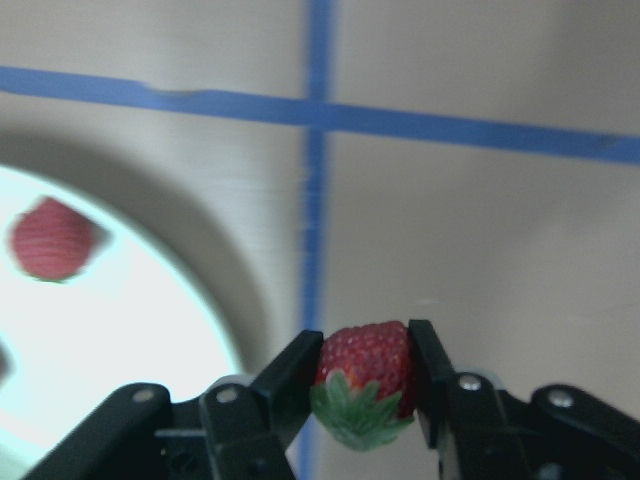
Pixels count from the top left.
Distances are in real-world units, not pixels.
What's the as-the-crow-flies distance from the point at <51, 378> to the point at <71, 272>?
70 mm
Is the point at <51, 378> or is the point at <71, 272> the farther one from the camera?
the point at <51, 378>
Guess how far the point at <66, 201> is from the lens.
181 mm
